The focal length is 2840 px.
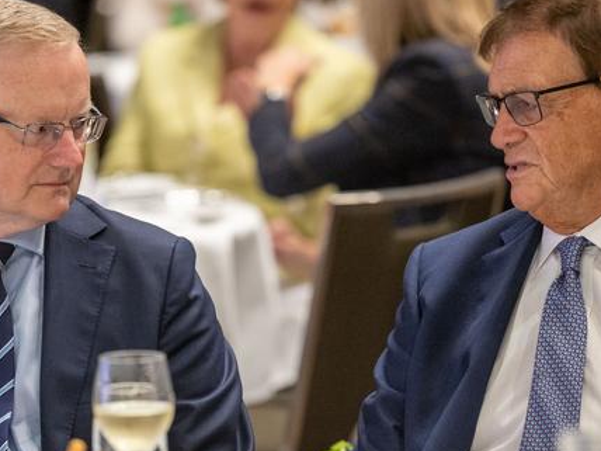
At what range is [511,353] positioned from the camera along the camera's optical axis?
167 inches

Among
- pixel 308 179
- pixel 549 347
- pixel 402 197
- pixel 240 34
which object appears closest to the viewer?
pixel 549 347

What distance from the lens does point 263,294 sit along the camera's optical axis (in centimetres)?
838

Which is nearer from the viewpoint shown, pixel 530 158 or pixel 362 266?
pixel 530 158

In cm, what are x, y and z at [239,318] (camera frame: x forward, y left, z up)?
(842, 18, -28)

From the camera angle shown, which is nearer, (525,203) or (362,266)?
(525,203)

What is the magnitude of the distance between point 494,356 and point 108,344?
1.96 ft

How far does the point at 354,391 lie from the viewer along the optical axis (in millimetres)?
7036

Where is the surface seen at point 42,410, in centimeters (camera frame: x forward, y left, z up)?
(427, 39, -28)

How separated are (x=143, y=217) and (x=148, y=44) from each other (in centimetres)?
215

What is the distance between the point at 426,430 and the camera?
431cm

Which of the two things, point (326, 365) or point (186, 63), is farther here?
point (186, 63)

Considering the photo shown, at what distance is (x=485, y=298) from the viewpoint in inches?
170

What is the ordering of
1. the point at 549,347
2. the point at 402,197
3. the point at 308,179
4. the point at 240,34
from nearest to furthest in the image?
1. the point at 549,347
2. the point at 402,197
3. the point at 308,179
4. the point at 240,34

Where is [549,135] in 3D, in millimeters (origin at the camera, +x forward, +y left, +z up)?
(4181, -367, 132)

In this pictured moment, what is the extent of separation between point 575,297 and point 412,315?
1.16 ft

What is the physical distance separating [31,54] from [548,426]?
0.95 metres

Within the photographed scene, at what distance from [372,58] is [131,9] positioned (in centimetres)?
715

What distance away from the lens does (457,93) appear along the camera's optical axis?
756 centimetres

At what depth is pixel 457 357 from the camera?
4.28m

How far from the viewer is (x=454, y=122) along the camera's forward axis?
25.0 feet

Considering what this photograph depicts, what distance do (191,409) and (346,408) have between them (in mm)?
2787

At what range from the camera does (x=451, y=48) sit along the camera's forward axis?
7610mm
